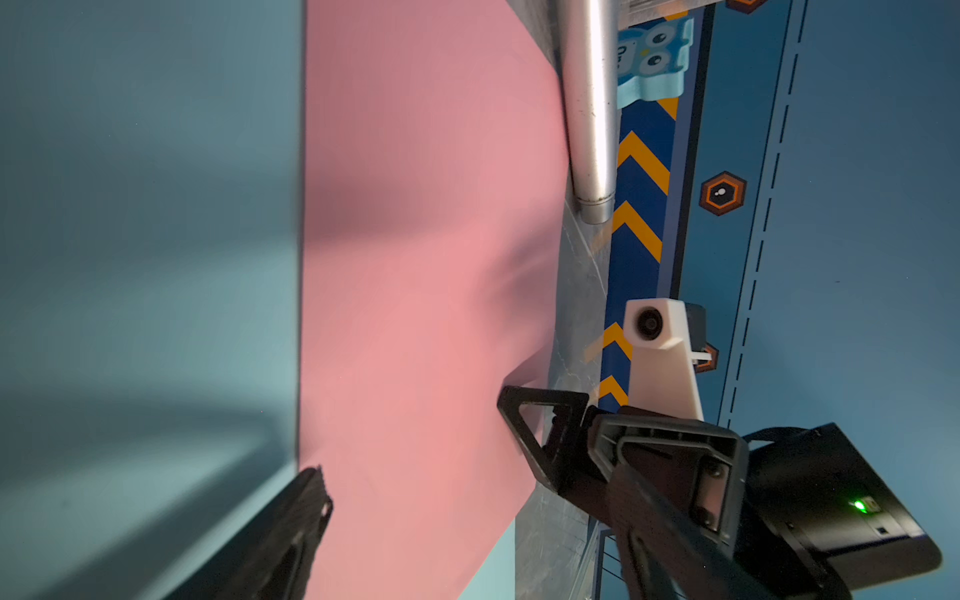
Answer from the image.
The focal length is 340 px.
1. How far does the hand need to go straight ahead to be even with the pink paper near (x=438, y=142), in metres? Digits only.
0.084
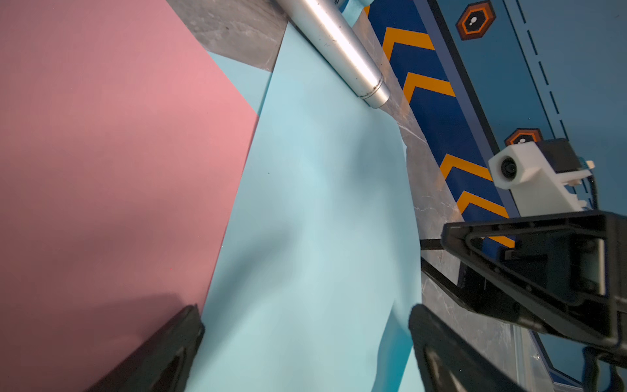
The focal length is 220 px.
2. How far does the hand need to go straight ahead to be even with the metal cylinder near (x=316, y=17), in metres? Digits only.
0.168
